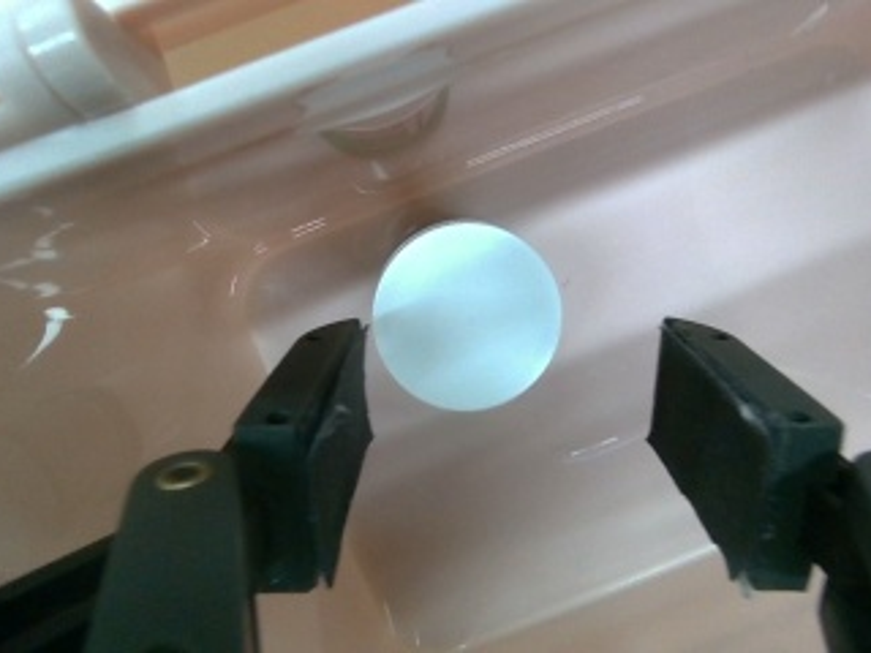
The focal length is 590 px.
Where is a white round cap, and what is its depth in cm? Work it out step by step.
Location: (469, 319)
Edges: (371, 315), (562, 315)
Apparent size = 562 − 371 = 191 px
True size ≈ 4.0 cm
Depth = focal length × true size / apparent size = 590 × 4.0 / 191 = 12.4 cm
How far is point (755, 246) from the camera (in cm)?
18.3
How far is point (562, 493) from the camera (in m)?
0.191
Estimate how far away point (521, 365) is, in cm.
12.5
